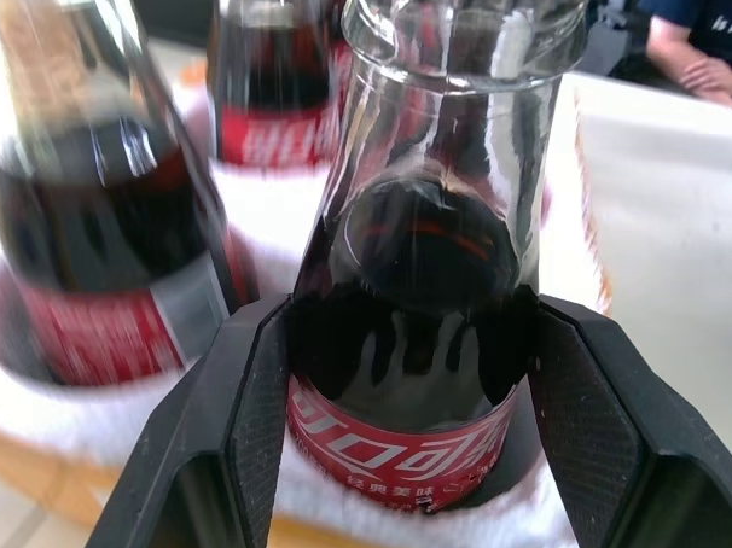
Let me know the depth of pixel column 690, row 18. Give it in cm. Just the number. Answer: 96.0
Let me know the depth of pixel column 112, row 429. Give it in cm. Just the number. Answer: 10.6
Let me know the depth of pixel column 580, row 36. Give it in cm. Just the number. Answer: 7.0
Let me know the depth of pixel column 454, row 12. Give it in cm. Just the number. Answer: 6.4
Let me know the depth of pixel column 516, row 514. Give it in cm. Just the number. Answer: 9.4
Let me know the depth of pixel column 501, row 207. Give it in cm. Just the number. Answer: 7.7
